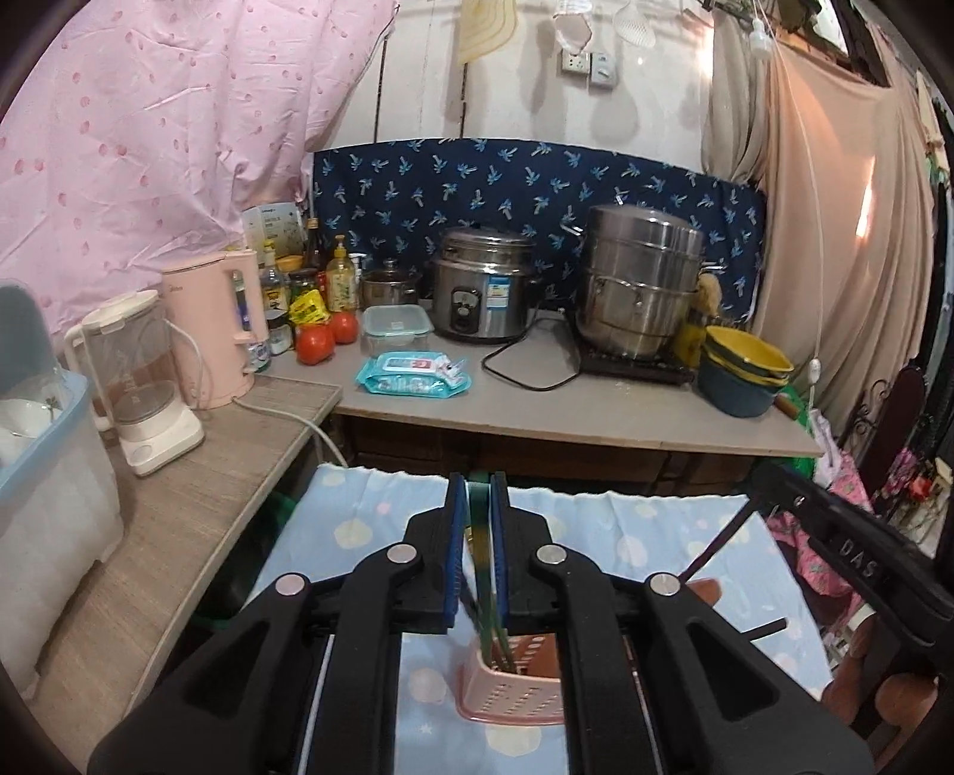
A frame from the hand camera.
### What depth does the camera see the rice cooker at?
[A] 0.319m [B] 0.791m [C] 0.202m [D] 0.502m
B

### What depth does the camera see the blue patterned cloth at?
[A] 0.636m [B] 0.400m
B

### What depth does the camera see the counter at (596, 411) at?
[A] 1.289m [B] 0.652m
B

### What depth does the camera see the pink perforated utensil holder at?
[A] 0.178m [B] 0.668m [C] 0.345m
A

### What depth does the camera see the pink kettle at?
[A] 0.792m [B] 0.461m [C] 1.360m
B

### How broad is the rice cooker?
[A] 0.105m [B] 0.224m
B

